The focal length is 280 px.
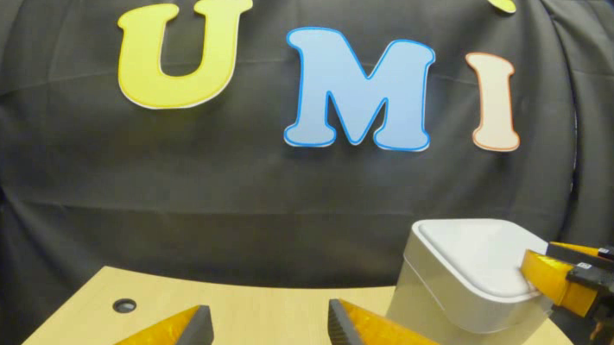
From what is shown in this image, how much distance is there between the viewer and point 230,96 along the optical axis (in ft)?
1.937

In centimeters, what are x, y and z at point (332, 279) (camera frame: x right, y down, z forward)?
(7.8, 33.6, 72.1)

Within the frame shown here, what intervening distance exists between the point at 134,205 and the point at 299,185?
421 mm

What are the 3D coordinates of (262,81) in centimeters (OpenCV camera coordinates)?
(-9.7, -23.9, 59.9)

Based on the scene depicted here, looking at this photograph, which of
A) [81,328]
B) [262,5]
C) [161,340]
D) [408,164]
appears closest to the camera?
[161,340]

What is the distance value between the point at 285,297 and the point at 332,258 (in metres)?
0.178

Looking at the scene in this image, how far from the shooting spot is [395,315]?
382 millimetres

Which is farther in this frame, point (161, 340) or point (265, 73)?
point (265, 73)

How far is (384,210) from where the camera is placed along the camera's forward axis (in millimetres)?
704

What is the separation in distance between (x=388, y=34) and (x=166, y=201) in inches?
29.20

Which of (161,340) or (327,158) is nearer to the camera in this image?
(161,340)

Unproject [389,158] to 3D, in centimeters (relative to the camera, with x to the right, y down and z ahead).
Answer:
(21.1, -4.2, 67.9)

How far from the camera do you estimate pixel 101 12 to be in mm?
470

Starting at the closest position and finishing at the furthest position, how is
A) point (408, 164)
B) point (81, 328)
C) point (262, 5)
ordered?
point (81, 328) → point (262, 5) → point (408, 164)

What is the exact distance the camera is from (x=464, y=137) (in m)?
0.690

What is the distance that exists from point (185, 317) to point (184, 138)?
0.550m

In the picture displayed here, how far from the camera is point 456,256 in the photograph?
0.287 meters

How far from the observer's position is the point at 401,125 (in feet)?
2.155

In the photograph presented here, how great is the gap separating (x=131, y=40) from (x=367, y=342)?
0.766 metres

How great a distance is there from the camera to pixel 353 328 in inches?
4.36

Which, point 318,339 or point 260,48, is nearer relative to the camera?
point 318,339

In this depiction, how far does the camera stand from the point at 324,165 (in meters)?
0.654

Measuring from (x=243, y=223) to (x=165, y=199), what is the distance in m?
0.207
